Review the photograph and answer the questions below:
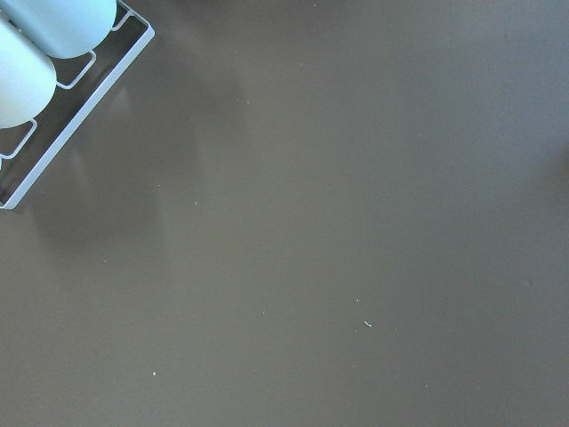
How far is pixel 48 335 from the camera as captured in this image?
38.7 centimetres

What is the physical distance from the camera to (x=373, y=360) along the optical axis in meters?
0.384

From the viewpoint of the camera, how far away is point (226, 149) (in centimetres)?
39.7

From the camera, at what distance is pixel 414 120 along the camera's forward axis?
39.8cm

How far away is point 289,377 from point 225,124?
0.806 ft

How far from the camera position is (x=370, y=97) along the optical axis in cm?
39.9

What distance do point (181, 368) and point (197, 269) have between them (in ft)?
0.303

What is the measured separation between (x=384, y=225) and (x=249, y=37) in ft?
0.734

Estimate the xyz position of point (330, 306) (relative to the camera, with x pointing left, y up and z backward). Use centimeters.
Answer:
(-4.2, -8.5, -38.8)

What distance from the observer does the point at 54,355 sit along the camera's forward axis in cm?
38.6

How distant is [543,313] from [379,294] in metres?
0.155

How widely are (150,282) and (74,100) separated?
190mm

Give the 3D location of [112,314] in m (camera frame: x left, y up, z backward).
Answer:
(0.162, -0.092, -0.388)

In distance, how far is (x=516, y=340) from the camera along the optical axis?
1.263 ft

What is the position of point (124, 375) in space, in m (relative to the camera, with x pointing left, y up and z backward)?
(0.149, -0.149, -0.385)

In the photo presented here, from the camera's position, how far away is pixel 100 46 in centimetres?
40.1

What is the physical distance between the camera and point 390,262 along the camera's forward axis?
390mm
